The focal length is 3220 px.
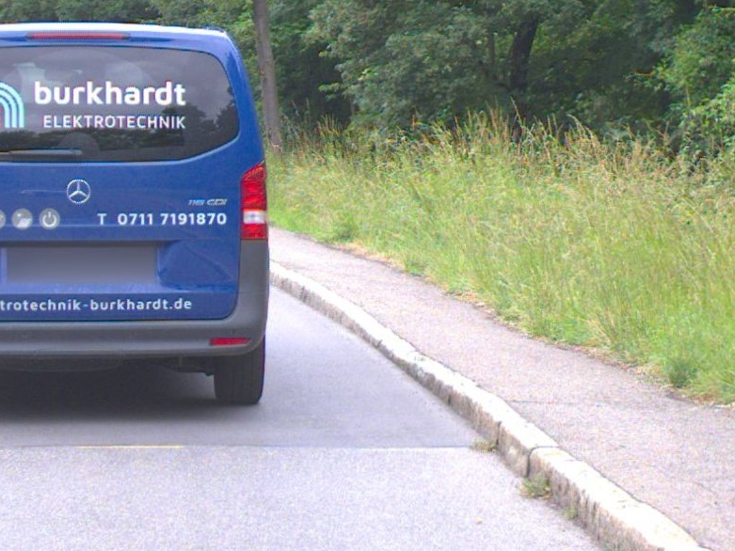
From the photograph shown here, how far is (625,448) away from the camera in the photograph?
43.7 ft

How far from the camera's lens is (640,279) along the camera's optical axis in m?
18.6

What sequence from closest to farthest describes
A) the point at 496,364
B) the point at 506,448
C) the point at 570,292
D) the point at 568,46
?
the point at 506,448 → the point at 496,364 → the point at 570,292 → the point at 568,46

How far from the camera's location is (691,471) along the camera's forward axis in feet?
41.2

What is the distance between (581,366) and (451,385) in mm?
1049

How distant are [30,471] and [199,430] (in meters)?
1.44

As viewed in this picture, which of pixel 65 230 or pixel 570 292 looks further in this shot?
pixel 570 292

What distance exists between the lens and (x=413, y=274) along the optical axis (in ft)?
82.8

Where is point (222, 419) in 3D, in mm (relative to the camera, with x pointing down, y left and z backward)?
(666, 673, -14993)

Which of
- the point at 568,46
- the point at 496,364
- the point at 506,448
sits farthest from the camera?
the point at 568,46

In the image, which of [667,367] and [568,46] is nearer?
[667,367]

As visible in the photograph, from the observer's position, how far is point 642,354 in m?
18.1

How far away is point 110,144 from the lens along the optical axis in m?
14.5

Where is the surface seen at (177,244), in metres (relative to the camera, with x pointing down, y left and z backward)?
(-0.14, 0.86, -14.54)

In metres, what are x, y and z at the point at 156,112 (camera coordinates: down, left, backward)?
(-0.73, 0.95, -14.48)

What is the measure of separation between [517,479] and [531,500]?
0.63 meters

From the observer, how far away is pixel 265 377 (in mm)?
15060

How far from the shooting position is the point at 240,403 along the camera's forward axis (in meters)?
15.6

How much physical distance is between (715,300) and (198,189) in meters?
3.68

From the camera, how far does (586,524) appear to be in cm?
1191

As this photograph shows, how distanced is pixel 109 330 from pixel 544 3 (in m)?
26.3

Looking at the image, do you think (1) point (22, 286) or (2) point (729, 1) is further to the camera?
(2) point (729, 1)

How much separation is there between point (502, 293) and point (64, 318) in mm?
8804
